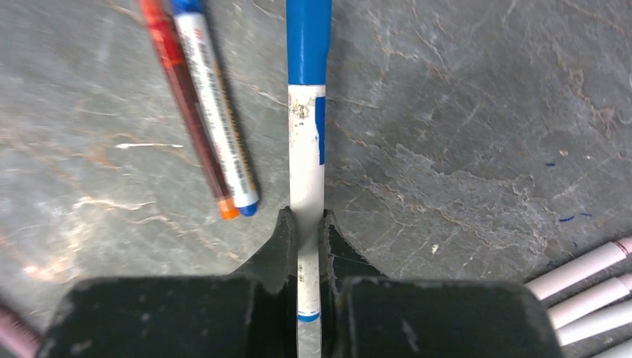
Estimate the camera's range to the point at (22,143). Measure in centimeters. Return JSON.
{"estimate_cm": 16}
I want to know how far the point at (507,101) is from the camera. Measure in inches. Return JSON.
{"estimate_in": 6}
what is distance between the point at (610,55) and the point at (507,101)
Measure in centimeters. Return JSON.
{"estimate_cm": 4}
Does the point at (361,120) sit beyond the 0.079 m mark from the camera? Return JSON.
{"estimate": true}
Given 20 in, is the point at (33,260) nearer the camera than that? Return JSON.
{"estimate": true}
